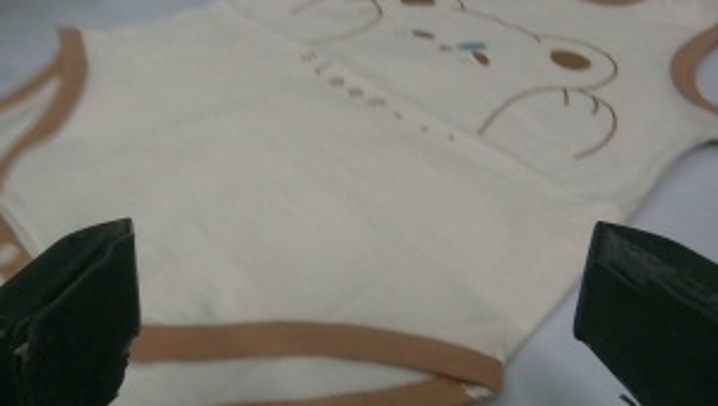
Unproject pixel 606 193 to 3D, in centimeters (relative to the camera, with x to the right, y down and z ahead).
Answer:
(10.0, -0.4, 22.3)

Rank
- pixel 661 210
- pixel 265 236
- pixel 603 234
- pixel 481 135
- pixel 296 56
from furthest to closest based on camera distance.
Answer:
pixel 296 56 → pixel 481 135 → pixel 661 210 → pixel 265 236 → pixel 603 234

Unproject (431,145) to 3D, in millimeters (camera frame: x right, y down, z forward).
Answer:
(32, -26, 242)

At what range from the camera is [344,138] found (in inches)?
9.56

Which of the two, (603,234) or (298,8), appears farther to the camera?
(298,8)

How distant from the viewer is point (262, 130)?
0.244m

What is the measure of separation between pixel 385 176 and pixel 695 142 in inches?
5.57

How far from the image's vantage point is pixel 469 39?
1.043 feet

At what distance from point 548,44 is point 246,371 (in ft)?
0.849

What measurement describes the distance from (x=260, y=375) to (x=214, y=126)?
0.438ft

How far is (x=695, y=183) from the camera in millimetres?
230

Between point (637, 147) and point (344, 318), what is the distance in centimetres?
16.1

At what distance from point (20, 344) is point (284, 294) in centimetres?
12.6

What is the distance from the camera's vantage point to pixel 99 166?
22.0cm

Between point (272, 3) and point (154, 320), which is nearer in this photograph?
point (154, 320)

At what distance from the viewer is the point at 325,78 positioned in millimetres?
281

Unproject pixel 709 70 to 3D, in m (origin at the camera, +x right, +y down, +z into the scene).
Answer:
(0.186, -0.070, 0.301)

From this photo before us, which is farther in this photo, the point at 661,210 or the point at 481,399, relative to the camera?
the point at 661,210

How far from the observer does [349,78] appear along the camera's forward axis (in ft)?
0.926

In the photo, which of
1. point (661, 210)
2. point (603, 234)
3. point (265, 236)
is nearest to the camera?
point (603, 234)

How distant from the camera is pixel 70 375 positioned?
61mm

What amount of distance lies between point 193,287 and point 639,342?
0.138 metres

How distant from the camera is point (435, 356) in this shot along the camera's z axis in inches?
6.41
